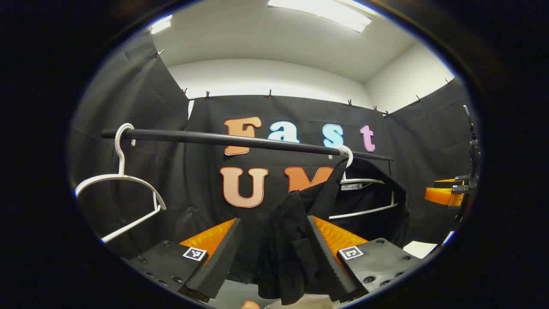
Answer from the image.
The black garment at [291, 240] — depth? Reply in plain English.

Depth: 249 mm.

Camera-to-black rail at [240, 139] range? Reply in plain English.

Roughly 207 mm.

Depth to the spot at [256, 189], please. Reply in plain English.

It's roughly 849 mm from the lens.

How far away from the viewer does the spot at [161, 195] sit? Reply in plain English.

About 563 mm from the camera.

closest to cam between the spot at [358, 193] and the spot at [290, 101]? Reply in plain English.

The spot at [358, 193] is in front.

